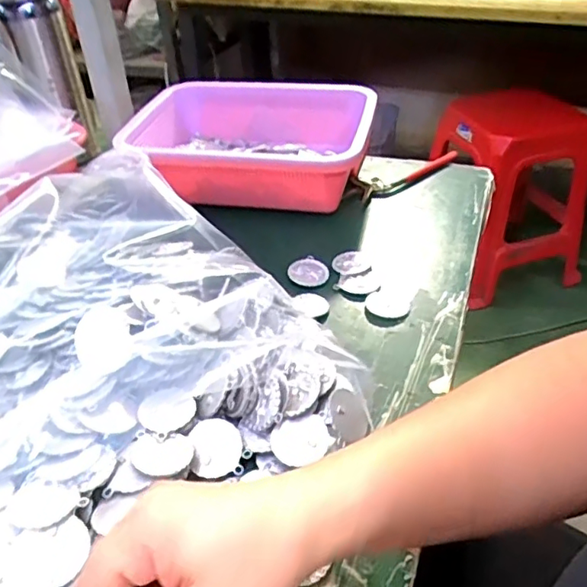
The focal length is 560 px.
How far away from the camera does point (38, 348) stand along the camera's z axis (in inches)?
15.75

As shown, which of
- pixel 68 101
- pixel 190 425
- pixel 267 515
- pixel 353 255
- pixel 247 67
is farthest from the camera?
pixel 247 67

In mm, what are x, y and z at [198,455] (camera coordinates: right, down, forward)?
(-62, 106, 369)

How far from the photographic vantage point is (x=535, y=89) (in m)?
1.561

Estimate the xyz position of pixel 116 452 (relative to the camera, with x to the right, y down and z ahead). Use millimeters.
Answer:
(-111, 100, 355)

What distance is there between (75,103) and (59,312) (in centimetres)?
38.0

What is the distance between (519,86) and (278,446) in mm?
1555

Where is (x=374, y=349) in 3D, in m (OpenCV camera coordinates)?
(0.064, 0.044, 0.448)

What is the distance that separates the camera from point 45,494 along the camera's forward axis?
322 mm

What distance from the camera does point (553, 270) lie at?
1644 millimetres

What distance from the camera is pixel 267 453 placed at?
0.368 meters

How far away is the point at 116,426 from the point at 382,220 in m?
0.351

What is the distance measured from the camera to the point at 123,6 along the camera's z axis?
5.447 ft

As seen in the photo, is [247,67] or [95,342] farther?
[247,67]

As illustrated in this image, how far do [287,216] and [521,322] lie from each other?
1076 millimetres

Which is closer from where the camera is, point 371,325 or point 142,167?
point 371,325

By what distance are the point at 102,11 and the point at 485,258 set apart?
1151mm

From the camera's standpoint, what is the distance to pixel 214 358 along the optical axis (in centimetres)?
38.8

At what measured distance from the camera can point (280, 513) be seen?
0.768 ft

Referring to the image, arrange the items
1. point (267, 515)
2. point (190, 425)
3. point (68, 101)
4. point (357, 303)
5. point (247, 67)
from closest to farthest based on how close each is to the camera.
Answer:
point (267, 515) < point (190, 425) < point (357, 303) < point (68, 101) < point (247, 67)

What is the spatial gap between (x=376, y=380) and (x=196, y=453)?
0.144 metres

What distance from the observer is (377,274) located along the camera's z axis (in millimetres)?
523

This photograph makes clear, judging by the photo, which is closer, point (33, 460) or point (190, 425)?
point (33, 460)
